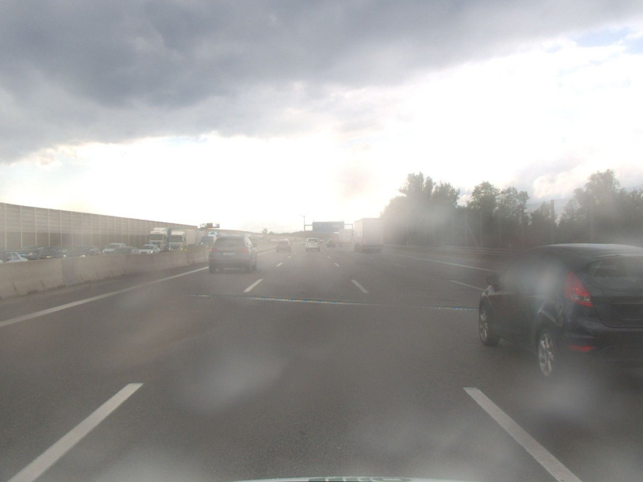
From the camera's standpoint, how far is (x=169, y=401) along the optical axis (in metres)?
6.18

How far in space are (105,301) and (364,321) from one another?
7.59 m

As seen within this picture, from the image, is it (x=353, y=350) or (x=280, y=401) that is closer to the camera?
(x=280, y=401)

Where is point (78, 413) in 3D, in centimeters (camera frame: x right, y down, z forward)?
(-217, 147, 582)

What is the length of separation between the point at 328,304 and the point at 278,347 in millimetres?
6344

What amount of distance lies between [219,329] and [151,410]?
5.40m

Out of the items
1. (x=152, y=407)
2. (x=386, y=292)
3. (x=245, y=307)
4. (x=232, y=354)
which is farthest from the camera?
(x=386, y=292)

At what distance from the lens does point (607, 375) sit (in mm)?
5697

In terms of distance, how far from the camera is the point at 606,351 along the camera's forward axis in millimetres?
5749

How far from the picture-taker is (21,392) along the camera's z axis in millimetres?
6517

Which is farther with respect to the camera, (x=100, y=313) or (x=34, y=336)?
(x=100, y=313)

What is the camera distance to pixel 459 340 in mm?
9950

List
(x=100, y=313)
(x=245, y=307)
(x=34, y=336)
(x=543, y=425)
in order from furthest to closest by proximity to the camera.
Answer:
(x=245, y=307)
(x=100, y=313)
(x=34, y=336)
(x=543, y=425)

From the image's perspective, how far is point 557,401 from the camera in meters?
6.23

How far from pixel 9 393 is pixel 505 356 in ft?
19.4

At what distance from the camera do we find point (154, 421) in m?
5.57

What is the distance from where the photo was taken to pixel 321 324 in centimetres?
1183

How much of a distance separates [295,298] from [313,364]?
964 centimetres

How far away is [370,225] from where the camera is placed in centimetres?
7619

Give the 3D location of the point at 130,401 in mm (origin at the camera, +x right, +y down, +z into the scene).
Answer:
(-1802, 1448, 6157)

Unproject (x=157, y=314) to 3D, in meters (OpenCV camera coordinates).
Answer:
(-3.37, 1.44, 13.34)

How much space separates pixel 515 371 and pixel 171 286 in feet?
50.2
